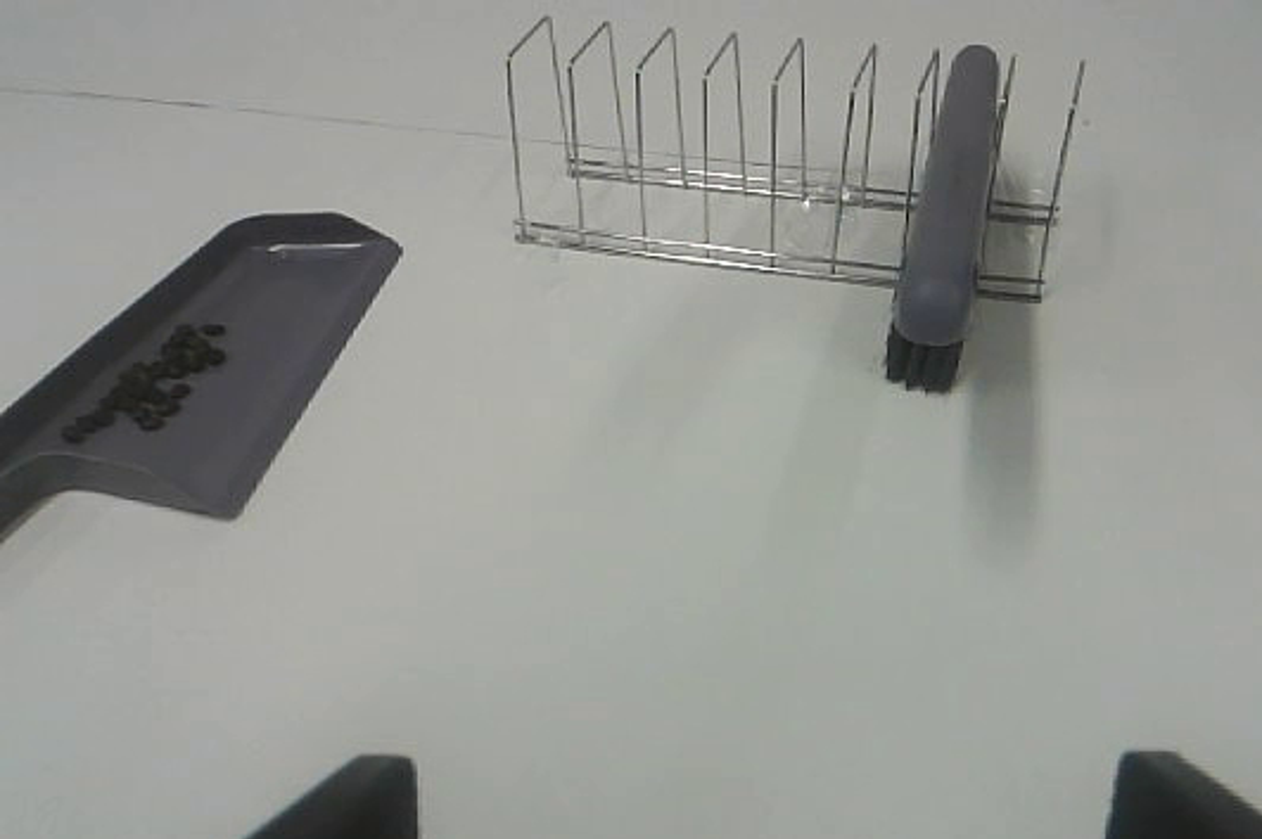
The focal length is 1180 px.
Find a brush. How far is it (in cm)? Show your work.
Location: (947, 200)
Edges: (915, 210), (982, 225)
Span in pixels = sqrt((982 - 915)**2 + (225 - 210)**2) = 69 px
Physical span ~ 3.0 cm
Depth = focal length * physical span / span in pixels = 1180 * 3.0 / 69 = 51.3 cm
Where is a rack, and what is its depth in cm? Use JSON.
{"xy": [712, 155], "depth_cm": 74.3}
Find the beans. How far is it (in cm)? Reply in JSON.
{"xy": [150, 382], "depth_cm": 57.0}
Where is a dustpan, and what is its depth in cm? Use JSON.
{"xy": [262, 359], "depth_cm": 58.9}
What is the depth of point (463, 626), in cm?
47.0
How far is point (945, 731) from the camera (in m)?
0.438
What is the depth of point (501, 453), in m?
0.544
